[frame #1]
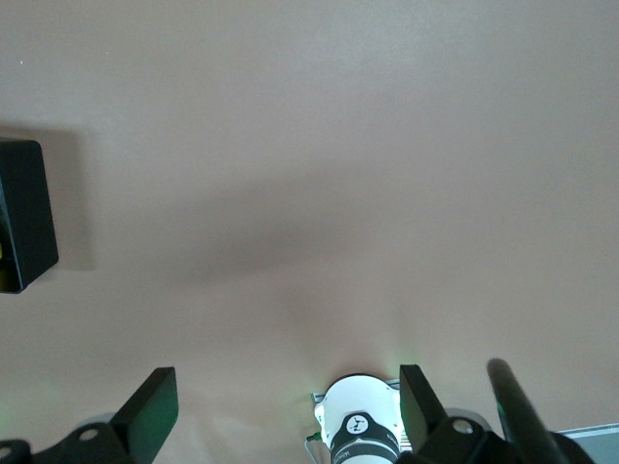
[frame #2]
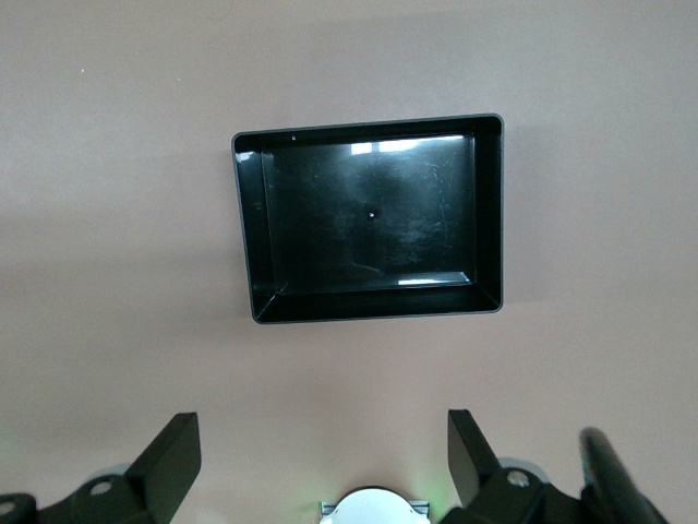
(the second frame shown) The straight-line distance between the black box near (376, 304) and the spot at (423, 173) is 19 centimeters.
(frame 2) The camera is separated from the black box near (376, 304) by 59 centimeters.
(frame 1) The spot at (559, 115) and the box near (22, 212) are 84 centimeters apart.
